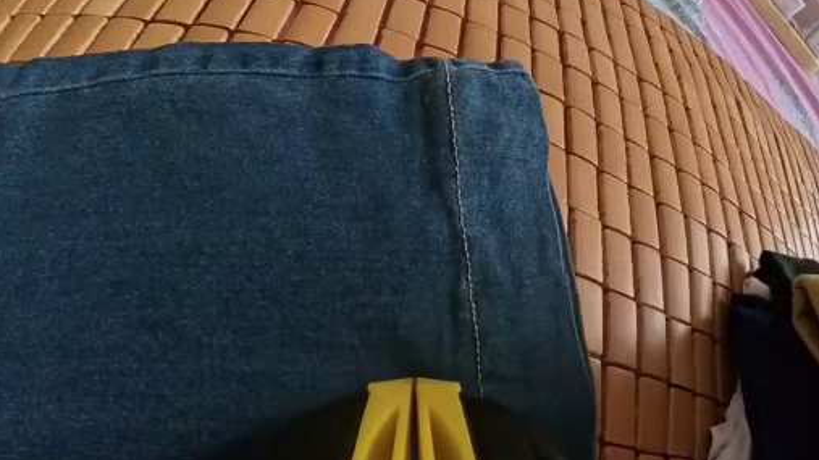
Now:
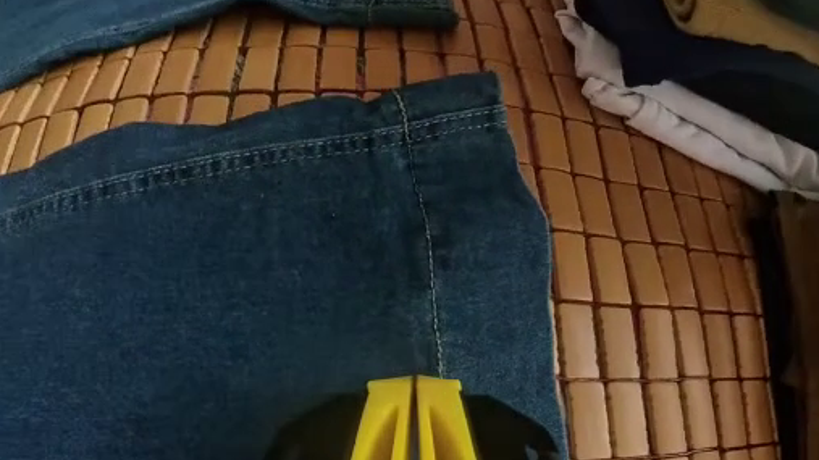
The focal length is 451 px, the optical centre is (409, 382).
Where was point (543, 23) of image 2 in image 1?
out of view
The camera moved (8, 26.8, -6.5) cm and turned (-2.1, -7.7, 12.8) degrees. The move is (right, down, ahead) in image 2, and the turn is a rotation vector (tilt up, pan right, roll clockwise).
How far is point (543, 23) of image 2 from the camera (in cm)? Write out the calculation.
Same point in image 1: out of view, so can't triangulate
Estimated depth ≈ 25.2 cm
